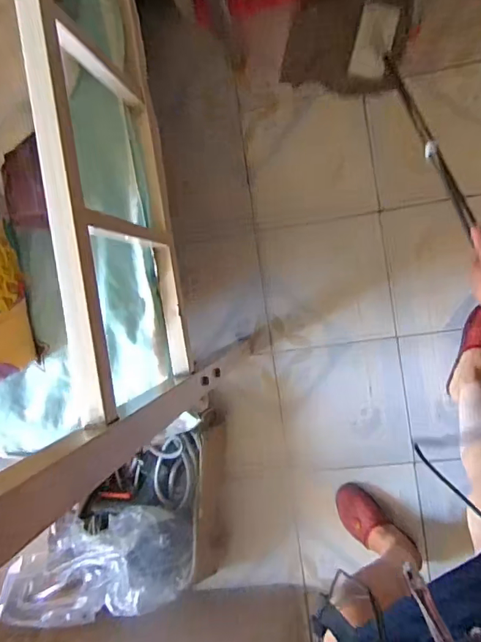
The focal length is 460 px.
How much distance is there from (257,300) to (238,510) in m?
0.507

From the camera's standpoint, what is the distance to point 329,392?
3.548 feet

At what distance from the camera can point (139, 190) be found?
2.163ft

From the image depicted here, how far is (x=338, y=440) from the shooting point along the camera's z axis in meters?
1.087

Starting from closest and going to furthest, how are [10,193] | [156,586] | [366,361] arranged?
1. [10,193]
2. [156,586]
3. [366,361]

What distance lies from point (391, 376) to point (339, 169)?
1.646 feet

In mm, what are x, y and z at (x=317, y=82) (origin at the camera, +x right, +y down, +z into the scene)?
(180, -556, 1048)

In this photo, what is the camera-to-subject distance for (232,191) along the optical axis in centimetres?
110.6

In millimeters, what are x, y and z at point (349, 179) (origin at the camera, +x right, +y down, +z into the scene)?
(260, -336, 1071)

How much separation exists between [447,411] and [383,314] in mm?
258

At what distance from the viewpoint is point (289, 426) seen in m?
1.121

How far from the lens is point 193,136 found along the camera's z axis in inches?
42.25

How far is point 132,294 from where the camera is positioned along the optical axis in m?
0.682

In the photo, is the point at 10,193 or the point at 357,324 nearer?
the point at 10,193

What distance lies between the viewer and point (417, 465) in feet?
3.429

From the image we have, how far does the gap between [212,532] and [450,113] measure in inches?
44.95

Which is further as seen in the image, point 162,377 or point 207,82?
point 207,82

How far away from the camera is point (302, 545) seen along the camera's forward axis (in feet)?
3.679

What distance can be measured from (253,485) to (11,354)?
0.674m

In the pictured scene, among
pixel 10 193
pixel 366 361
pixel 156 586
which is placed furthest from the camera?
pixel 366 361

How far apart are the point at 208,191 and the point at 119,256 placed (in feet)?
1.569

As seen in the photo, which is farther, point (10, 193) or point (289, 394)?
point (289, 394)

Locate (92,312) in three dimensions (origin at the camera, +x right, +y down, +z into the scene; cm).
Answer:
(-14.0, -0.9, 44.7)
